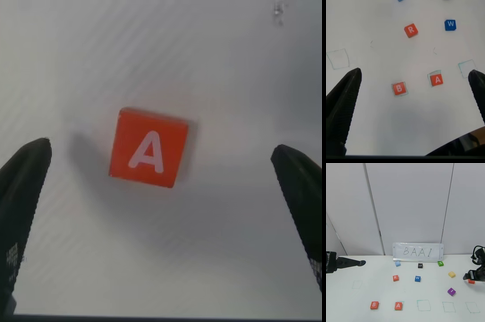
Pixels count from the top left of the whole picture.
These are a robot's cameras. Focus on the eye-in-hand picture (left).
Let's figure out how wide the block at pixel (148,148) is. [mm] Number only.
29
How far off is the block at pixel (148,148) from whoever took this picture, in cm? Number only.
12.5
